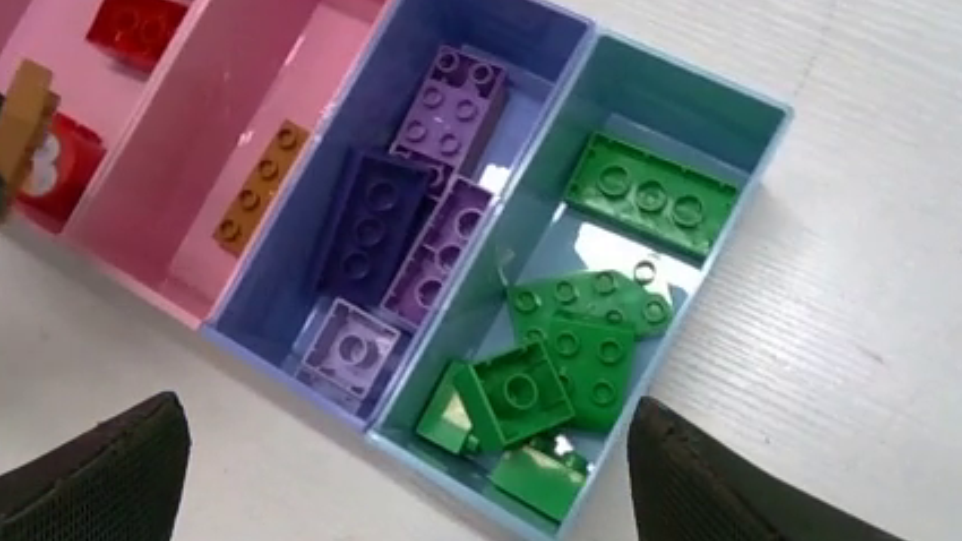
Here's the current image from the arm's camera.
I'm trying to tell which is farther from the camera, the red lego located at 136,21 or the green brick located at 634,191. It's the red lego.
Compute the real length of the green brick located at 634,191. I make the green brick located at 634,191 about 6.2 centimeters.
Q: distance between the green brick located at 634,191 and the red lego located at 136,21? It comes to 24.4 centimeters.
